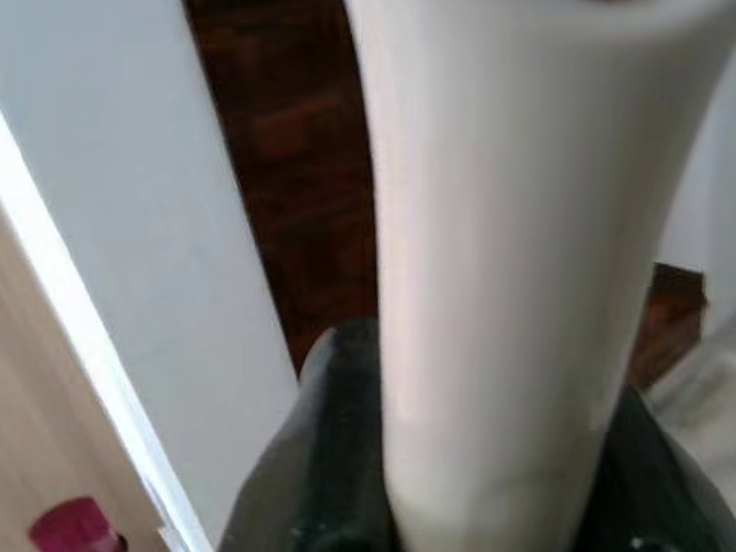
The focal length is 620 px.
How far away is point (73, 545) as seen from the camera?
33.21 inches

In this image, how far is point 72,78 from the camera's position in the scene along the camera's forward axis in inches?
18.20

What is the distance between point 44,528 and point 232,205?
0.586 m

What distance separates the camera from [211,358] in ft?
1.909

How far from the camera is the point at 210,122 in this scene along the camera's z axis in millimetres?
523

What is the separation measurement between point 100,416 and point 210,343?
54.0cm

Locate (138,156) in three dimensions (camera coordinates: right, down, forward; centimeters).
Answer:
(-17.7, -9.2, 50.1)

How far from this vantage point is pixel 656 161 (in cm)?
5.8

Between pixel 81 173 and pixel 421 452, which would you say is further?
pixel 81 173

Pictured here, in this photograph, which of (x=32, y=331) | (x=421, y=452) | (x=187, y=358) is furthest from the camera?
(x=32, y=331)

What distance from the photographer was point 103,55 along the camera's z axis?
47.0 cm

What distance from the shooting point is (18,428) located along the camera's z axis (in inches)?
37.22

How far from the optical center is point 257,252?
582 millimetres

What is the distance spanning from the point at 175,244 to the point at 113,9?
0.587 ft

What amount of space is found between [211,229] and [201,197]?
29 millimetres

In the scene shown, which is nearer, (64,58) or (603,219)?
(603,219)

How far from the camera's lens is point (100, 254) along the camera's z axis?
1.655ft

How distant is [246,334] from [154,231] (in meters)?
0.132

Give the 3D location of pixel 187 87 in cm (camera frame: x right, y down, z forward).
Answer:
(-14.1, -14.8, 50.6)

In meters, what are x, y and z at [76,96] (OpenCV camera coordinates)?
(-0.208, -0.128, 0.467)

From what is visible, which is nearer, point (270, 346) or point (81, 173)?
point (81, 173)

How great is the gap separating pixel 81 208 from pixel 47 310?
1.691 feet

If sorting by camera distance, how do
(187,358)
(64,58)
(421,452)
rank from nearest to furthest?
1. (421,452)
2. (64,58)
3. (187,358)
